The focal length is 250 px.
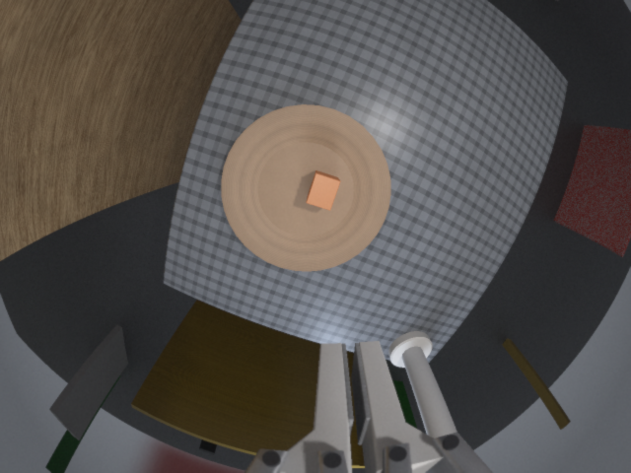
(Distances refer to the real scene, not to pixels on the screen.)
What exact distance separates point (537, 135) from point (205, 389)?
884 mm

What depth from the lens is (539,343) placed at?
1603 mm

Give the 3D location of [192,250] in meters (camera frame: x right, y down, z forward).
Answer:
(-0.202, 0.023, 0.372)

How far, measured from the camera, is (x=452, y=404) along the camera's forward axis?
183.3cm

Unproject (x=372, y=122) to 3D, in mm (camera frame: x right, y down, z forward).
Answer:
(77, -155, 306)

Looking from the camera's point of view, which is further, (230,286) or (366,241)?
(230,286)

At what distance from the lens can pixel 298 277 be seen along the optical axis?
0.387 m

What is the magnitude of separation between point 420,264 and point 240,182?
12.05 inches

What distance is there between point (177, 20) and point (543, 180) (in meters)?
1.958

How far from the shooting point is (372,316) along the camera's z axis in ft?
1.362

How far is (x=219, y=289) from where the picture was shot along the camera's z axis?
39.6 cm

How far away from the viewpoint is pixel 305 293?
0.397 metres

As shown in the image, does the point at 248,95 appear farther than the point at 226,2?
No

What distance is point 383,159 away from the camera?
305 mm

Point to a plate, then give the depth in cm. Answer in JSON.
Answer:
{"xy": [284, 179], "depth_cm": 33.0}

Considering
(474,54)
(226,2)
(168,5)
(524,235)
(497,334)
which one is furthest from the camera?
(497,334)

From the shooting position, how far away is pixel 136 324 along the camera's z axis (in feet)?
4.769

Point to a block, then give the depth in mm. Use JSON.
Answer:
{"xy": [322, 190], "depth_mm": 294}

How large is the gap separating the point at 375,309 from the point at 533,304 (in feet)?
6.576
